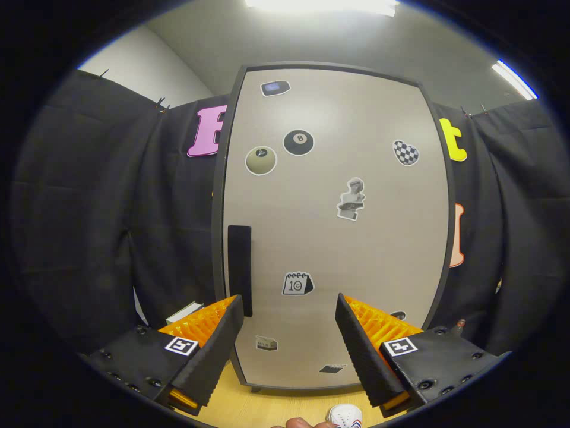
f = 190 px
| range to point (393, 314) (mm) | 237 |
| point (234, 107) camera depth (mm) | 276 |
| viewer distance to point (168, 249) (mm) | 718 |
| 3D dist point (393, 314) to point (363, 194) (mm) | 226 |
